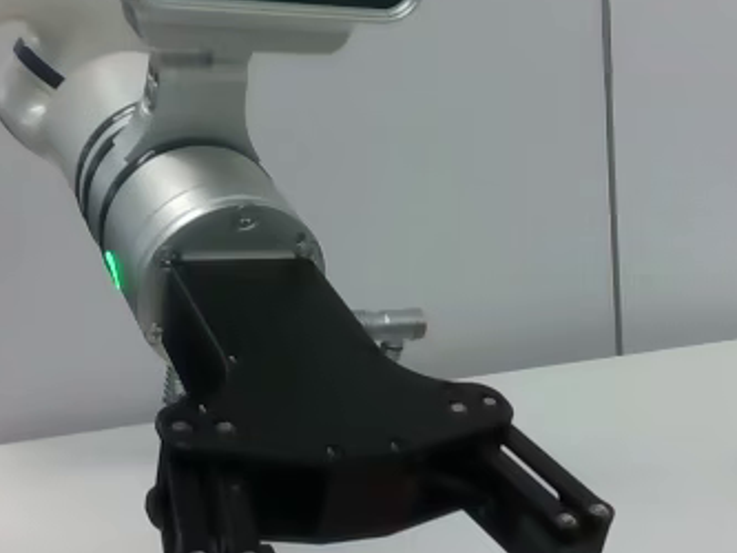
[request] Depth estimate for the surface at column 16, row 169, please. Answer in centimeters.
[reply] 77.6 cm
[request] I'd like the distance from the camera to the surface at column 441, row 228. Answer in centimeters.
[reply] 82.5 cm
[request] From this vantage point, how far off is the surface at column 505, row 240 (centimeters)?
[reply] 83.3 cm
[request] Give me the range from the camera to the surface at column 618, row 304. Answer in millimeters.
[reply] 856 mm
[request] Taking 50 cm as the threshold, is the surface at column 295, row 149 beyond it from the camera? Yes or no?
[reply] yes
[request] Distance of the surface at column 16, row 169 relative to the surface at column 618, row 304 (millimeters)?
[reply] 380 mm
